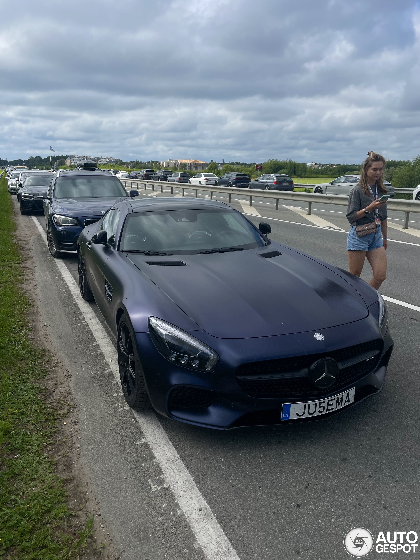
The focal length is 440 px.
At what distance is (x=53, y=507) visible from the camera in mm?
2354

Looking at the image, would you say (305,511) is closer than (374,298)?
Yes

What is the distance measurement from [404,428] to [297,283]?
1250 millimetres

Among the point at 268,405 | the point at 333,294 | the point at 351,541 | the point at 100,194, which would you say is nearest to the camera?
the point at 351,541

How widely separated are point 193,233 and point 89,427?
2.09 metres

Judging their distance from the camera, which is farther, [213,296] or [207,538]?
[213,296]

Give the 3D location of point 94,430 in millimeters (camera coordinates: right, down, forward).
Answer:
(-810, 1049, 3107)

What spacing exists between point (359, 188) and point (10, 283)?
5.12m

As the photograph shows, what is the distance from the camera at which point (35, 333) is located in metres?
4.86

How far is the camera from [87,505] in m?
2.41

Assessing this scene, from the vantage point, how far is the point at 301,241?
36.6 ft

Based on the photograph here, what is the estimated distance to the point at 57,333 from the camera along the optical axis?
4875mm

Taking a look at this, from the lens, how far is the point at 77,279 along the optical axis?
7.27m

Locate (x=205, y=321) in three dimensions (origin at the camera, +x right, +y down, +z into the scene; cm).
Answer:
(-3, 27, 283)

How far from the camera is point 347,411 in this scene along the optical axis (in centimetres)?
326

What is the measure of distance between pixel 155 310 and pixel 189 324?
309 millimetres

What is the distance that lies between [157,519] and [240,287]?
64.6 inches

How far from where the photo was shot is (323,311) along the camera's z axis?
3045 mm

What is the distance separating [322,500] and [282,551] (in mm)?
418

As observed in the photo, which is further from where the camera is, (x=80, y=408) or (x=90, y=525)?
(x=80, y=408)

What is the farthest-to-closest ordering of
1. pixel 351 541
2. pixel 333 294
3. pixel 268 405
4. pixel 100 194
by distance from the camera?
pixel 100 194 > pixel 333 294 > pixel 268 405 > pixel 351 541

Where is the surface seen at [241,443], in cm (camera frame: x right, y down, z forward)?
(21, 107, 291)

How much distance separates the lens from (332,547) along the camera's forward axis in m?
2.12
